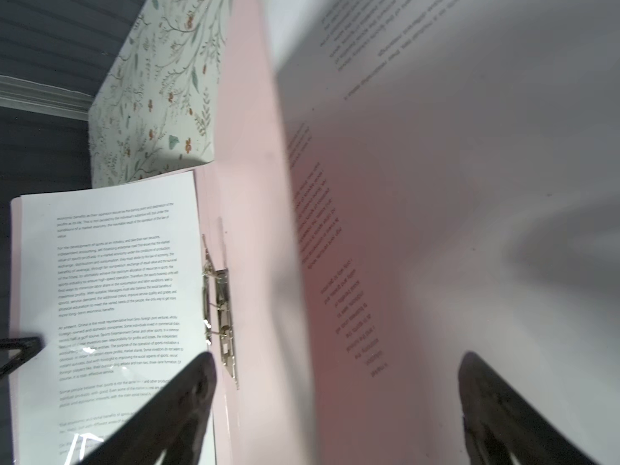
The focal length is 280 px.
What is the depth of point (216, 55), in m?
0.29
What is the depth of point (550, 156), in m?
0.12
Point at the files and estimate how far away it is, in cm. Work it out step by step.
Location: (116, 284)
Endpoints: (10, 326), (203, 313)
Span in pixels = sqrt((203 - 10)**2 + (326 - 313)**2) = 193 px
True span ~ 21.2 cm
Distance = focal length * true span / span in pixels = 280 * 21.2 / 193 = 30.8 cm
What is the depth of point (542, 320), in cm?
11.9
